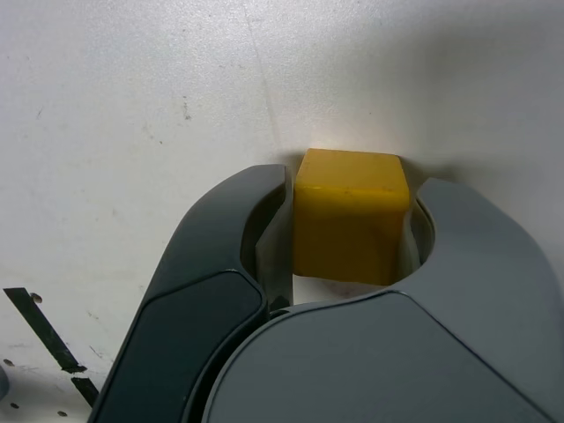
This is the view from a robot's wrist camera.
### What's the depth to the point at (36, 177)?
About 18.4 centimeters.

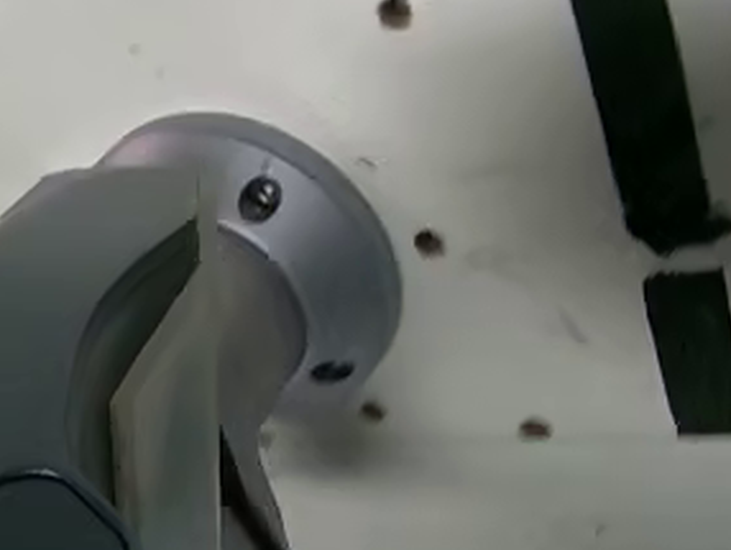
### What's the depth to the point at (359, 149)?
About 26.6 centimeters.

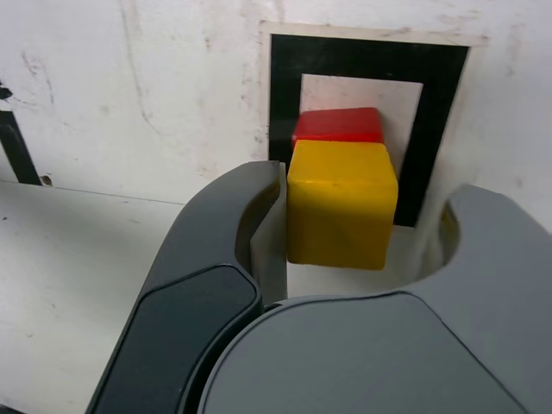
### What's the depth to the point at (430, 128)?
About 17.9 centimeters.

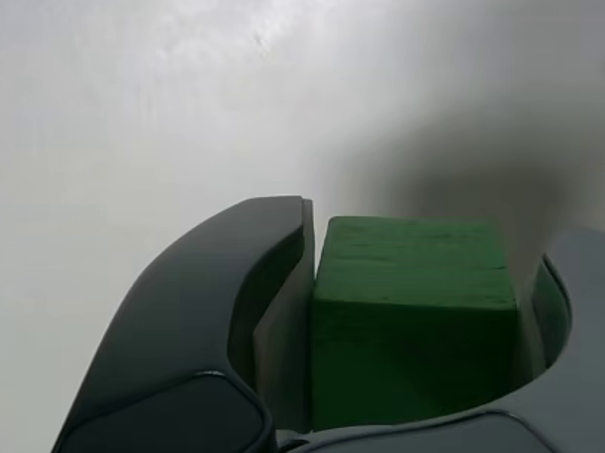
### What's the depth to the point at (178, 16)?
About 18.6 centimeters.

